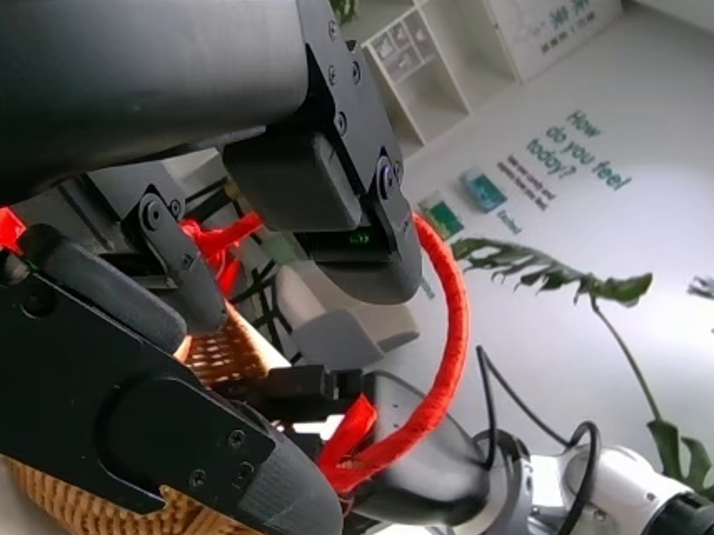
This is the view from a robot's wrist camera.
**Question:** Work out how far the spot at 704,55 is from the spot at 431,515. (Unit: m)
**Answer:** 3.850 meters

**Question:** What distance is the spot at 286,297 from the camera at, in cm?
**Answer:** 297.8 centimeters

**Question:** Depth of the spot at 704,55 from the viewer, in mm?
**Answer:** 3552 millimeters

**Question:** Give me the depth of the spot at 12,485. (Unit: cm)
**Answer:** 29.9 centimeters

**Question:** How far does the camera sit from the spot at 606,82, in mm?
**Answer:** 3847 millimeters

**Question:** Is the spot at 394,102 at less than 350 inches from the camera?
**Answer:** Yes

